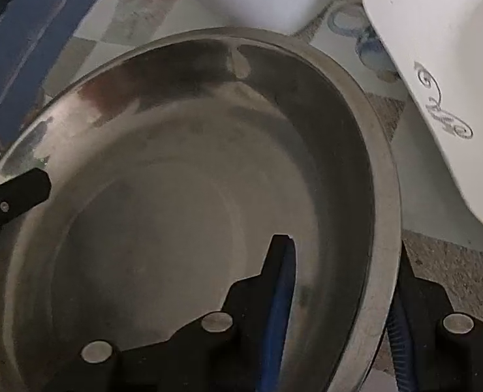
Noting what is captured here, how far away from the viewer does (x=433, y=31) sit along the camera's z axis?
6.77 inches

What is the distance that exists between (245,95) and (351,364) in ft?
0.43

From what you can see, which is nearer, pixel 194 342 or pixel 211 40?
pixel 194 342

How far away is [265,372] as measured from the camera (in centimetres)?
7.7

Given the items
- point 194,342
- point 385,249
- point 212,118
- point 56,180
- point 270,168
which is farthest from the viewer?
point 56,180

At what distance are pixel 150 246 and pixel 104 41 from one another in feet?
0.70

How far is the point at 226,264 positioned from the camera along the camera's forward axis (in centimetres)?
16.5

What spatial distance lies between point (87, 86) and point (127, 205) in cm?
7.3

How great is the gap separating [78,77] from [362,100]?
271 millimetres

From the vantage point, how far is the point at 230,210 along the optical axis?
174 mm

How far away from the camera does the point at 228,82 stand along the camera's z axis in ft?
0.62

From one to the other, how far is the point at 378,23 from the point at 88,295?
0.644 feet

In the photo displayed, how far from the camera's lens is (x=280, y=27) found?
214mm

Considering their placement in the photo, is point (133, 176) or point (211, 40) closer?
point (211, 40)

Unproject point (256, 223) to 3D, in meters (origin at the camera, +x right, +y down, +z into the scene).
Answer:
(0.006, 0.011, 0.166)

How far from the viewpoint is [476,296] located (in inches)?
5.51

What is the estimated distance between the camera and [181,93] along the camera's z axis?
0.20 meters

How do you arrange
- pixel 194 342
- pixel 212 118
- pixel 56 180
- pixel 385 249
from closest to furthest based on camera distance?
pixel 194 342 → pixel 385 249 → pixel 212 118 → pixel 56 180

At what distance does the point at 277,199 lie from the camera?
0.16 m

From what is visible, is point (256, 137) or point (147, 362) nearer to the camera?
point (147, 362)

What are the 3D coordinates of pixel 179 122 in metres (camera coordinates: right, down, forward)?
(-0.033, -0.037, 0.204)

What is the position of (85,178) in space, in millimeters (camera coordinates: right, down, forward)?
(-91, -8, 219)

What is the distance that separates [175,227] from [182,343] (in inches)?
4.19
